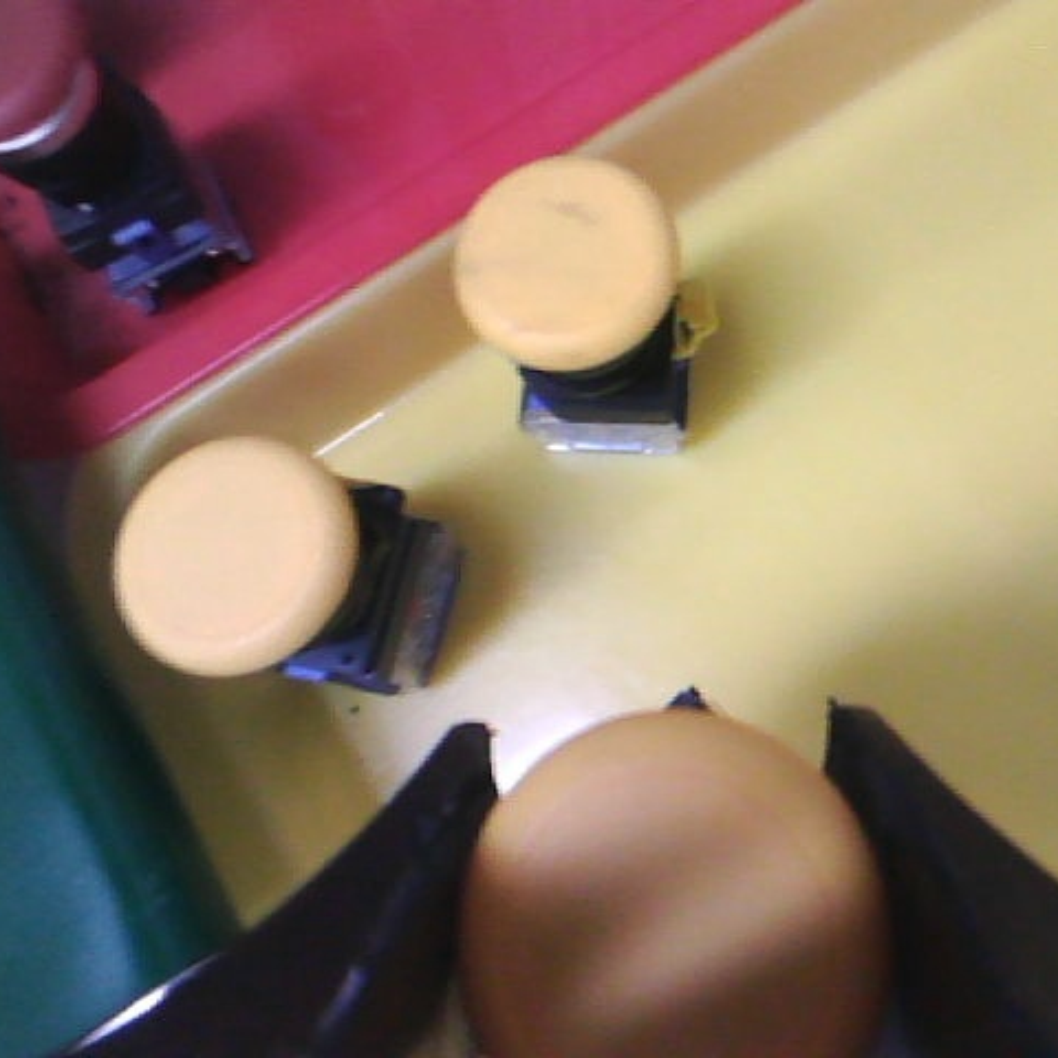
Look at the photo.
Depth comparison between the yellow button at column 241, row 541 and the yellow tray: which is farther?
It's the yellow tray.
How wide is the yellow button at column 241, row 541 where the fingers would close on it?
I'd put it at 3.8 centimeters.
